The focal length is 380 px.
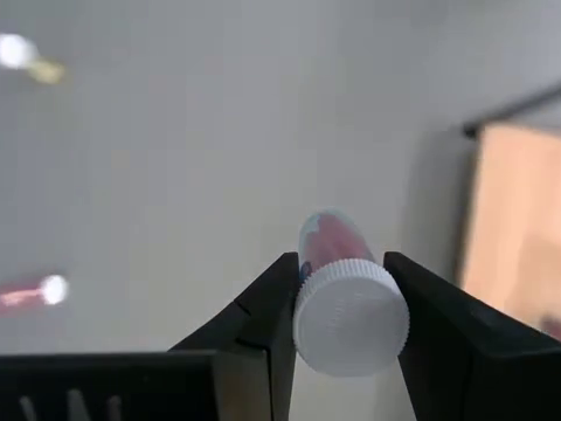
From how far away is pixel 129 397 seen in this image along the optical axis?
1.46 inches

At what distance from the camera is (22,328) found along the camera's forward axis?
0.40 meters

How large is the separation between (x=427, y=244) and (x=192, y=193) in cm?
25.4

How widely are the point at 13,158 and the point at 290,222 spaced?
27.9 centimetres

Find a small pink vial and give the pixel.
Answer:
(332,237)

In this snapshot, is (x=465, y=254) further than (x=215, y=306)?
No

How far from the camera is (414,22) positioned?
1.315 feet

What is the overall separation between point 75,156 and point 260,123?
0.19m

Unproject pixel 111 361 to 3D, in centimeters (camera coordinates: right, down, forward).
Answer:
(-1.6, 1.4, 3.7)

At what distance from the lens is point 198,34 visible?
39.7 centimetres

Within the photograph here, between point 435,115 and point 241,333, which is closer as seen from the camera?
point 241,333

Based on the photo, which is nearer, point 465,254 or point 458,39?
point 465,254

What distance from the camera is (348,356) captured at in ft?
0.27

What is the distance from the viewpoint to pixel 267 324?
2.66 inches

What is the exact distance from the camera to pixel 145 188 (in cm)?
39.6

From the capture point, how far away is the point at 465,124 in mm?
403

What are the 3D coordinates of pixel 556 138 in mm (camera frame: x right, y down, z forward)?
(279, -73, 360)

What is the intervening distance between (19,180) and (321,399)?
1.236 ft
